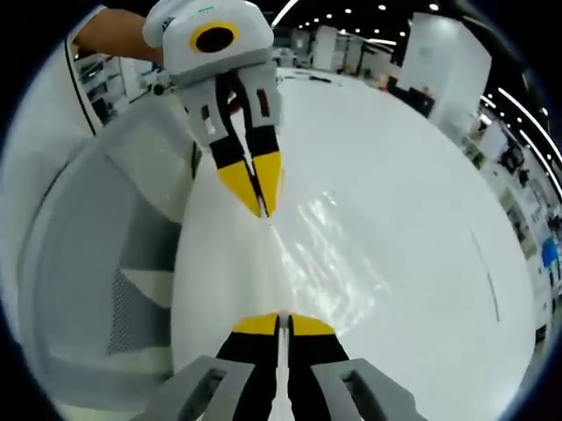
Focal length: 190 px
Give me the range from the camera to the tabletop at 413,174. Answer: 34.9 centimetres
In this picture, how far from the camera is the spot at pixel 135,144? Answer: 21.6 centimetres
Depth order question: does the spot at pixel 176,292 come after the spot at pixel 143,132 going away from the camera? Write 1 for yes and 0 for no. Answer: 0
